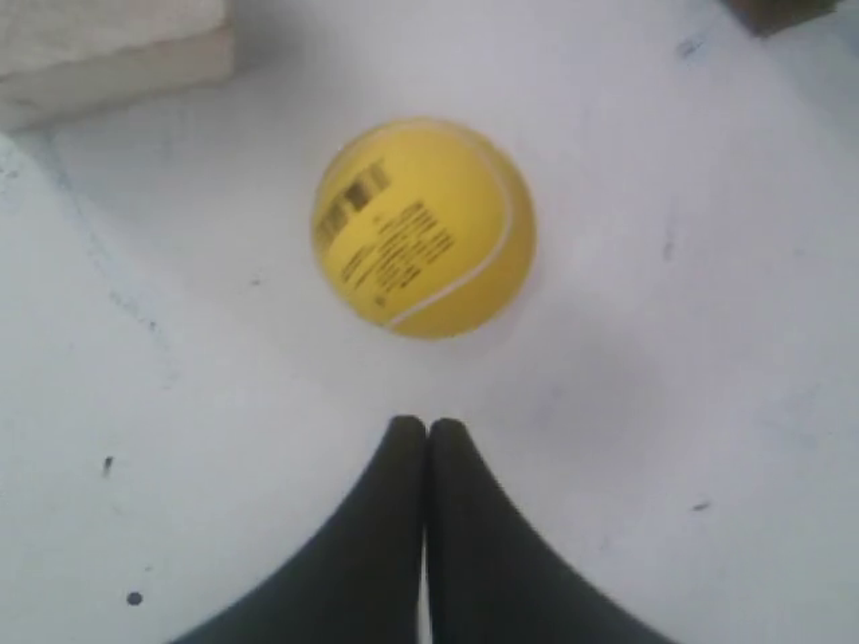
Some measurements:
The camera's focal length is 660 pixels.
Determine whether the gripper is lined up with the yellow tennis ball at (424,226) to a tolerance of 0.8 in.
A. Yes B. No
B
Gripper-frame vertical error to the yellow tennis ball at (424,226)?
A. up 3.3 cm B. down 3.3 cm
A
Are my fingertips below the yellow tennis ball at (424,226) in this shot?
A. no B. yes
B
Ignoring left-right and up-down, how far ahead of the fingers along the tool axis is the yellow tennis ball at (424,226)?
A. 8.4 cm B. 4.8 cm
B
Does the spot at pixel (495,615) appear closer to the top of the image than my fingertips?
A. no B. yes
A
